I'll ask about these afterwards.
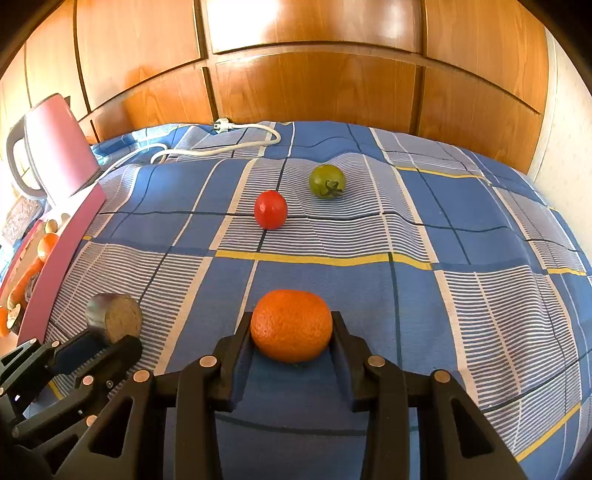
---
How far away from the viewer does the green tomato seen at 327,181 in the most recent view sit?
It's 18.3 cm away.
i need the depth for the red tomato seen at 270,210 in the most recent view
The depth is 16.3 cm.
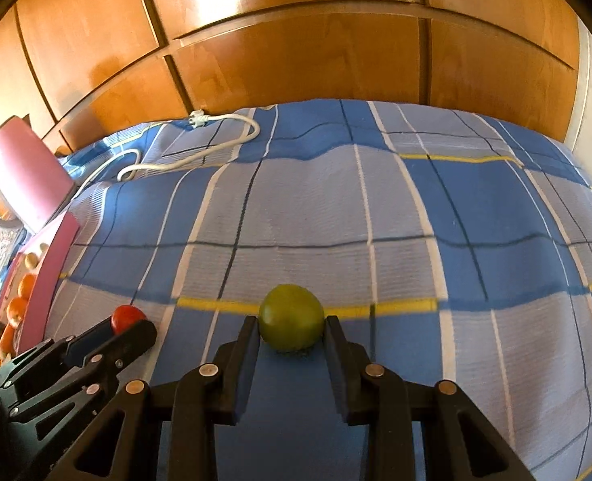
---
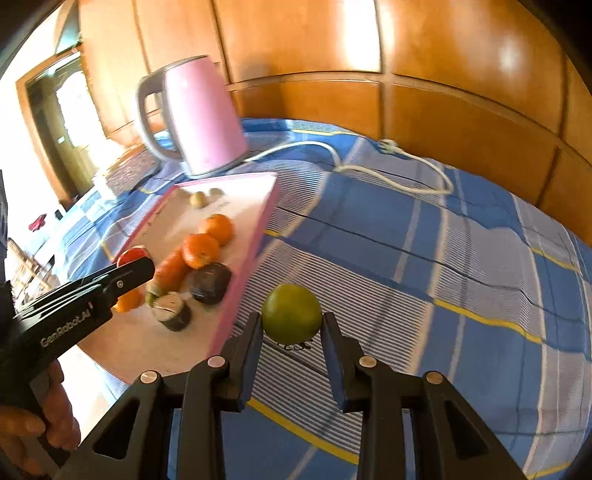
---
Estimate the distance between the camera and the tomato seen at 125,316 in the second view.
It's about 12.2 cm away.
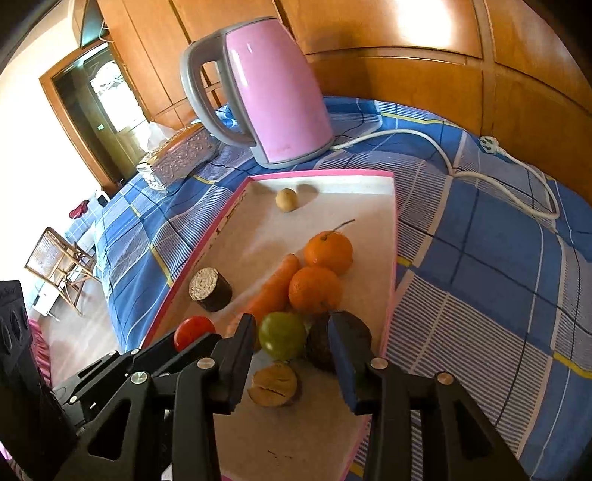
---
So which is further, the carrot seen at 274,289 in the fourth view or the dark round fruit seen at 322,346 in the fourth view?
Farther: the carrot
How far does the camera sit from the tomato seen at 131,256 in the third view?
The camera is 14.6 cm from the tomato seen at 131,256 in the third view.
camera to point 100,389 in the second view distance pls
Roughly 6.2 cm.
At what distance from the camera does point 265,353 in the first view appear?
I'd estimate 9.4 cm.
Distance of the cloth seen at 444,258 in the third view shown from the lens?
20.6 cm, roughly.
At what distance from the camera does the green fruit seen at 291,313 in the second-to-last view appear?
About 10.7 cm from the camera.
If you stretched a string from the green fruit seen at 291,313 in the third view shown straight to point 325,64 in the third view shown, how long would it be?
Looks like 46.3 cm.
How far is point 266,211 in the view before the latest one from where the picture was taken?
25.8 cm or so.
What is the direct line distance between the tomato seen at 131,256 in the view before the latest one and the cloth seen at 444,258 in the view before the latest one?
Around 29.6 cm.
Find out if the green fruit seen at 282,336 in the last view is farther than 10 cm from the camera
yes
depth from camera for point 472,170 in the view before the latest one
Depth: 31.3 cm.
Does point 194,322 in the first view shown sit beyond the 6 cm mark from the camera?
yes
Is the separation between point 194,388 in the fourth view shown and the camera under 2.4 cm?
no
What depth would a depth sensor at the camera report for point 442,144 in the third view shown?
It's roughly 32.0 cm from the lens.
